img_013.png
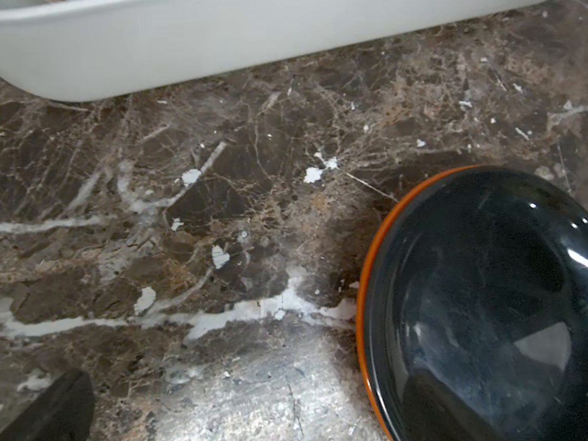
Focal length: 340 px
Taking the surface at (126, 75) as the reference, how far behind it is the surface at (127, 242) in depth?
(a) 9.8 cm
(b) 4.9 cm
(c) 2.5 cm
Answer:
c
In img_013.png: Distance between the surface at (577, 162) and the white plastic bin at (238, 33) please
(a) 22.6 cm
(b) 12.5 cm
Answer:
a
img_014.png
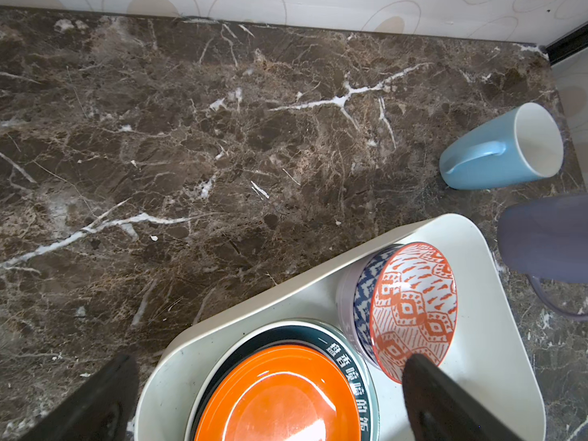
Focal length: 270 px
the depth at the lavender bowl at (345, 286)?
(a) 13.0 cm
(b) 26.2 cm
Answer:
b
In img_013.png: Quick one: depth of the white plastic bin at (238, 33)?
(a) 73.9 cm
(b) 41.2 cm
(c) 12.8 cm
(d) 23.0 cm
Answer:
c
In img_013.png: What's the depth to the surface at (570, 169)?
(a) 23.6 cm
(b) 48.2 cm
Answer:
a
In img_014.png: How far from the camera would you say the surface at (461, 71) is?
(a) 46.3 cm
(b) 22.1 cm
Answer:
a
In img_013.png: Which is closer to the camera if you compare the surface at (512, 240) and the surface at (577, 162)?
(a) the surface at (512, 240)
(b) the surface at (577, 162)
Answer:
a
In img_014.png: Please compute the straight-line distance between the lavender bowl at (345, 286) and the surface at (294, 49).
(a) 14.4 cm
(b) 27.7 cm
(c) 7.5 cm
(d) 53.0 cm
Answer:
b
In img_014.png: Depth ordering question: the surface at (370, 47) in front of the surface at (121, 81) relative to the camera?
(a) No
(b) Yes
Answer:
a
